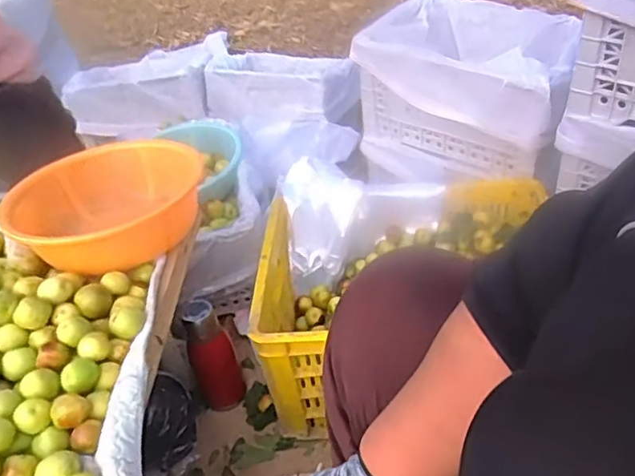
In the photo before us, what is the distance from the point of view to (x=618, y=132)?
815 mm

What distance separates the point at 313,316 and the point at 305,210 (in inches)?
8.13

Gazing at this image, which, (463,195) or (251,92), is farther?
(251,92)

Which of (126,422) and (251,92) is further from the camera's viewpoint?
(251,92)

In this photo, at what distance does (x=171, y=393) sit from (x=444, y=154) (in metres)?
0.708

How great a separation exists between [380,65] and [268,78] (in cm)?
76.3

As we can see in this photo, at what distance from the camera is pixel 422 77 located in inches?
42.91

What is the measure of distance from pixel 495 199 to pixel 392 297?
21.76 inches

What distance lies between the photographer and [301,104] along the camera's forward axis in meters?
1.806

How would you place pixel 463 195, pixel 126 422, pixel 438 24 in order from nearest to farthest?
1. pixel 126 422
2. pixel 463 195
3. pixel 438 24

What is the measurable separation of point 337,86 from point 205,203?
0.770 metres

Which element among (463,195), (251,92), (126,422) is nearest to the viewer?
(126,422)

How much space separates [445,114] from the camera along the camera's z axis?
1.114 m

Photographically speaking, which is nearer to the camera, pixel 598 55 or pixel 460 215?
pixel 598 55

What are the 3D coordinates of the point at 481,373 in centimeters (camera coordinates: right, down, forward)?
(11.6, 9.5, 39.2)

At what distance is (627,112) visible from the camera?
805 mm

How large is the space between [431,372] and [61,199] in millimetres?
725

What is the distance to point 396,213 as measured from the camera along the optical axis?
107.4cm

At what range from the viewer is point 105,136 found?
196.4cm

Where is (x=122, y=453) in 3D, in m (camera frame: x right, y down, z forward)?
(-0.195, 0.219, 0.620)

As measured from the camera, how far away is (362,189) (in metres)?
1.083

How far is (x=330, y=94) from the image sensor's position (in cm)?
184.9

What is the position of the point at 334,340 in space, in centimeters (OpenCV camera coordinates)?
(2.1, 11.0, 62.6)
